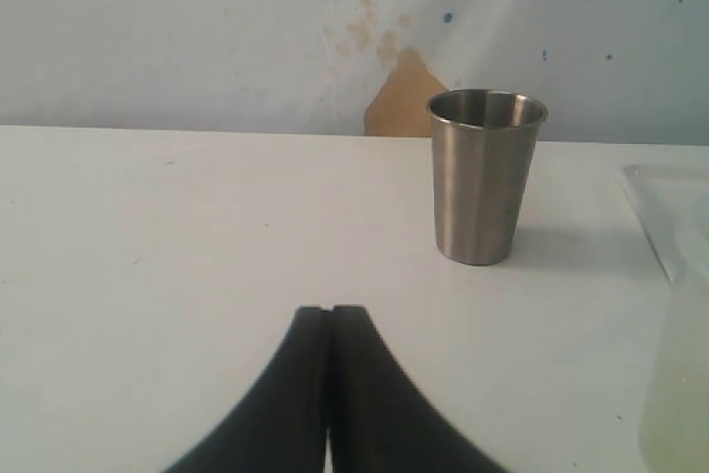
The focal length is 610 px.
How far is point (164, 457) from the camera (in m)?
0.322
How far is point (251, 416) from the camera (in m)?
0.078
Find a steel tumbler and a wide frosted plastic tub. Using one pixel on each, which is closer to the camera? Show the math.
Steel tumbler: at (487, 174), depth ≈ 43.8 cm
Wide frosted plastic tub: at (685, 367), depth ≈ 27.7 cm
Comparison: 27.7 < 43.8
Answer: wide frosted plastic tub
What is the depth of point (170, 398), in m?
0.357
